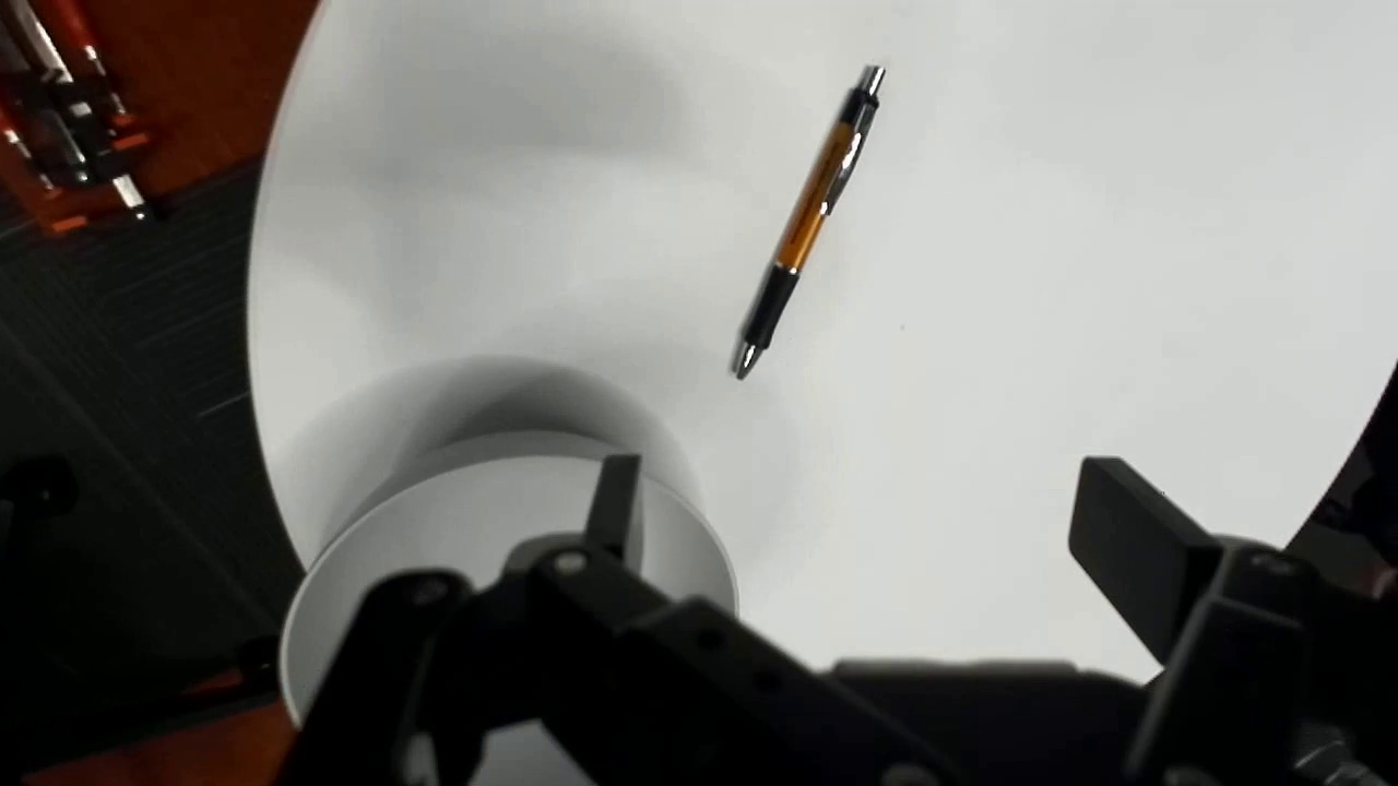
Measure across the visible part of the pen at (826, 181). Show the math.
Real size ≈ 13.8 cm
Opposite edges: (735, 372), (881, 67)
Size in pixels = √((881 - 735)² + (372 - 67)²) = 338 px
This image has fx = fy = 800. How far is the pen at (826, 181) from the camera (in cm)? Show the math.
Depth = focal length × real size / size in pixels = 800 × 13.8 / 338 = 32.7 cm
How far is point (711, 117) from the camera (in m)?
0.311
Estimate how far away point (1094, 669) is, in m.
0.518
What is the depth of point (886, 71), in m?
0.320
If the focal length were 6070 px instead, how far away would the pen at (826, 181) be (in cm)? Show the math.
Depth = focal length × real size / size in pixels = 6070 × 13.8 / 338 = 247.8 cm
